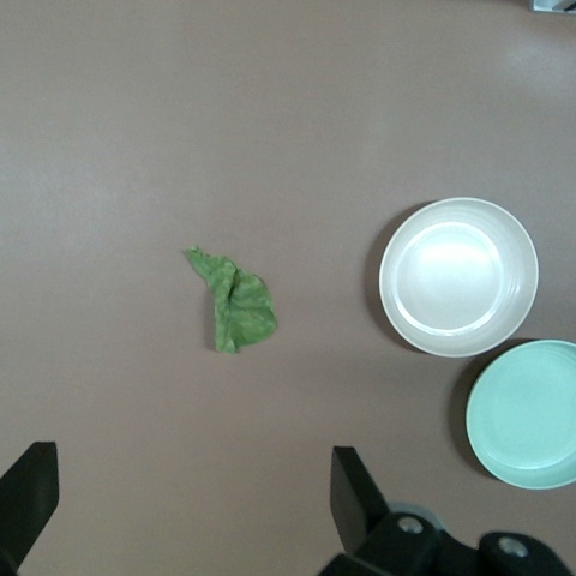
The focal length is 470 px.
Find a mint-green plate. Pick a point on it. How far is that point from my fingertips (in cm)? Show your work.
Where the fingertips would meet: at (195, 469), depth ≈ 16.4 cm
Mint-green plate: at (537, 402), depth ≈ 61.0 cm
Ahead = object depth - fingertip depth = 61.0 - 16.4 = 44.6 cm
Right of the fingertips ≈ 42.4 cm
Down from the fingertips ≈ 8.3 cm
Total distance = √(ahead² + right² + down²) = √(44.6² + 42.4² + 8.3²) = 62.1 cm
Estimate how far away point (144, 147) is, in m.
0.579
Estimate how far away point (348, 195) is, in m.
0.586
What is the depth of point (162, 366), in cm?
60.8
